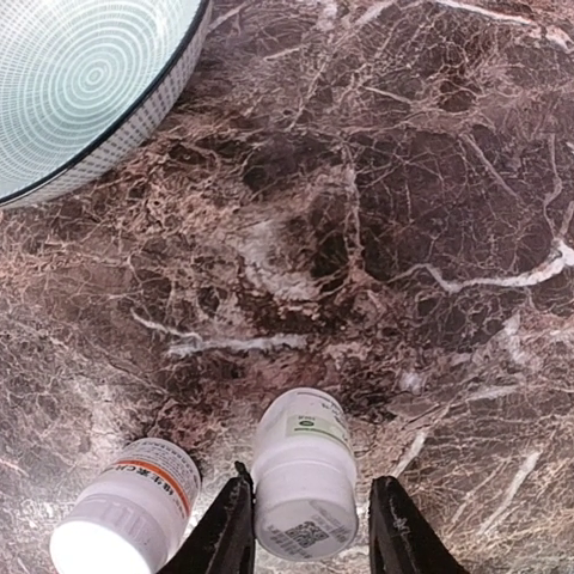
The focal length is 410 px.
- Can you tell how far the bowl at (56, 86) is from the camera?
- The depth is 4.6 in.
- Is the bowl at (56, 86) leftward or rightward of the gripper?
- Left, that's it.
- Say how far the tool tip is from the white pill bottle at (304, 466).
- My estimate: 0.4 in.
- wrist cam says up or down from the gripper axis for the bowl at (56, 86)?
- I'd say up.
